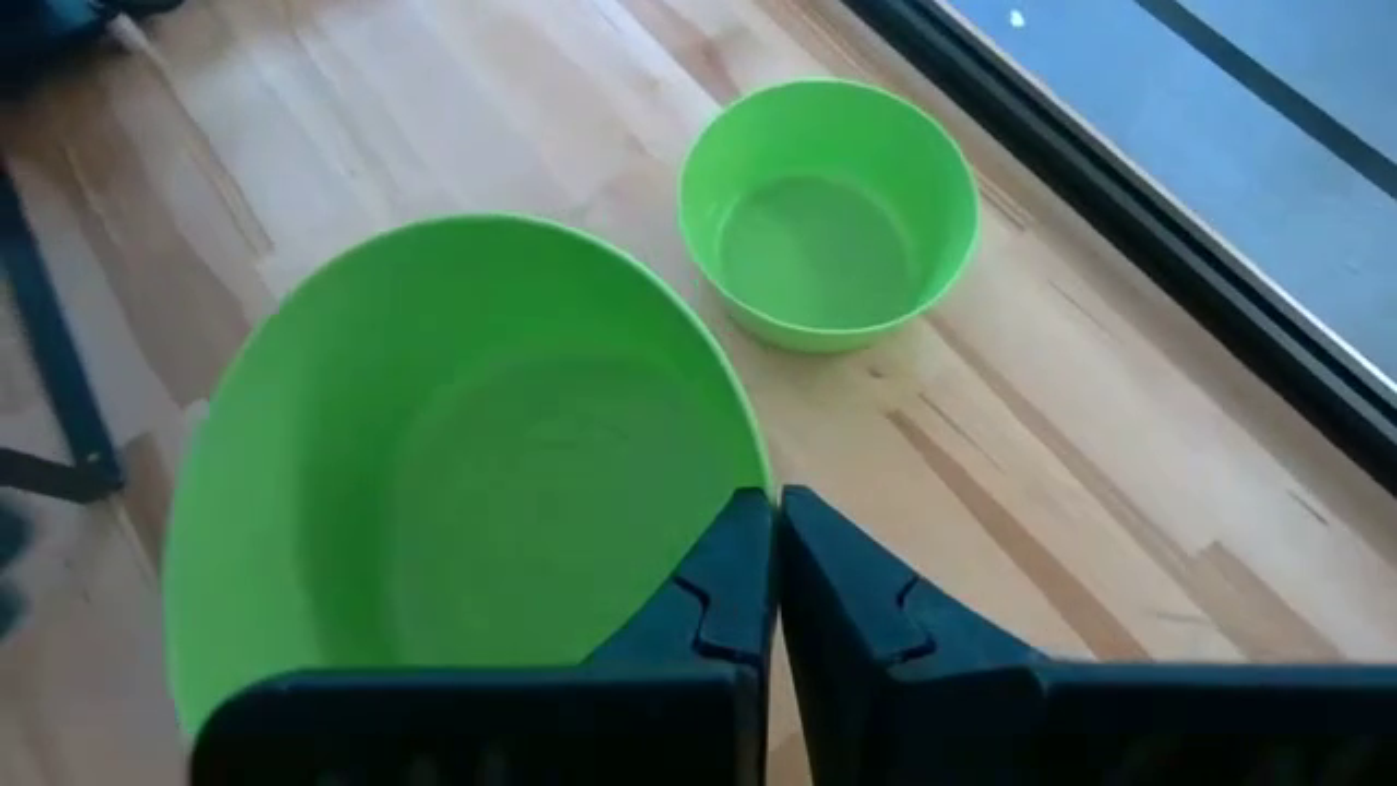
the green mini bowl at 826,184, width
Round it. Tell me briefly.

Somewhere near 4 inches.

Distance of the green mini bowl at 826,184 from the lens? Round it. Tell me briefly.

Maybe 13 inches.

